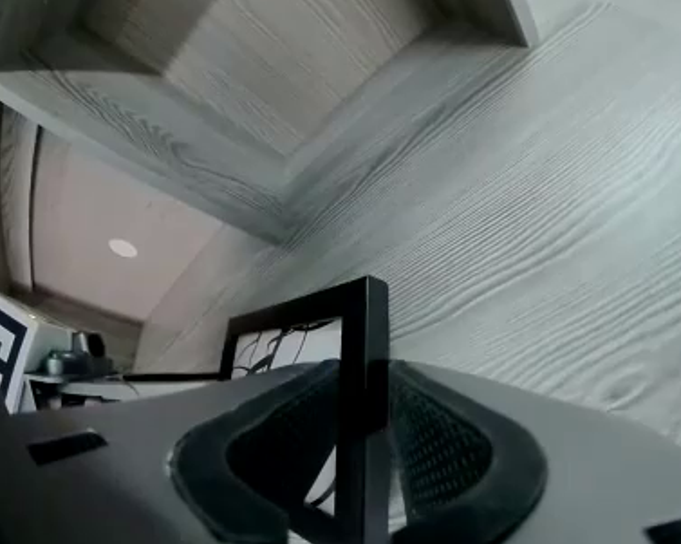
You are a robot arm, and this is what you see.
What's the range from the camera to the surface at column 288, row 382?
approx. 0.095 m
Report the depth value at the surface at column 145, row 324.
approx. 0.552 m
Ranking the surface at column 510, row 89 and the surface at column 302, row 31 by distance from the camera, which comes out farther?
the surface at column 302, row 31
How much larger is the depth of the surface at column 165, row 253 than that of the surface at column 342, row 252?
approx. 0.230 m
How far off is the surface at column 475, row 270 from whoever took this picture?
approx. 0.116 m
